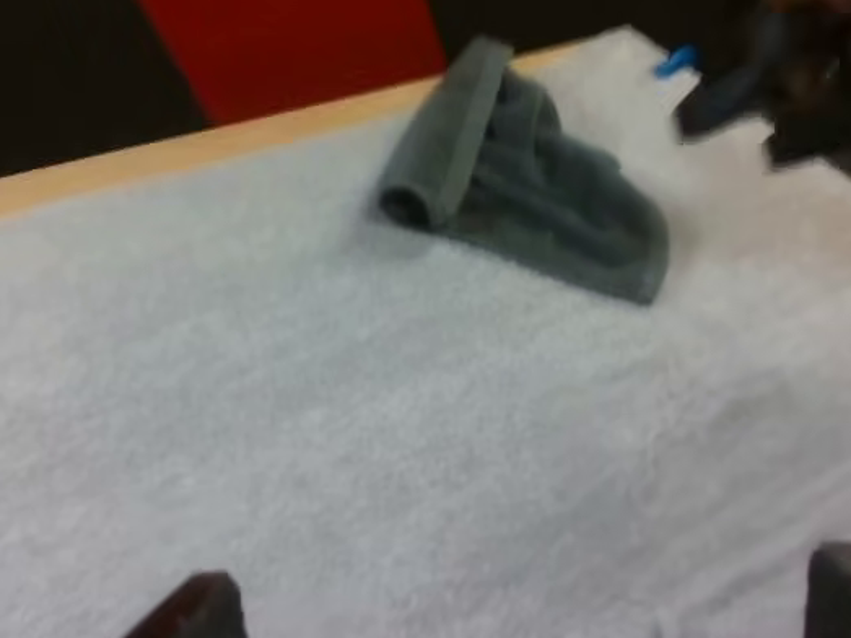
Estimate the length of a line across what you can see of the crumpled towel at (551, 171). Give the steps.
Physical size ≈ 17.5 cm
Opposite edges: (412, 119), (661, 213)
Apparent size = √((661 - 412)² + (213 - 119)²) = 266 px
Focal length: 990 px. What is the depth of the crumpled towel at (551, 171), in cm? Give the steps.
Depth = focal length · physical size / apparent size = 990 · 17.5 / 266 = 65.1 cm
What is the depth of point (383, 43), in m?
1.15
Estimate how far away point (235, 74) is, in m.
1.07
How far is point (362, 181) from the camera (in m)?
0.61
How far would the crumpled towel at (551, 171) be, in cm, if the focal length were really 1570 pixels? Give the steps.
Depth = focal length · physical size / apparent size = 1570 · 17.5 / 266 = 103.3 cm
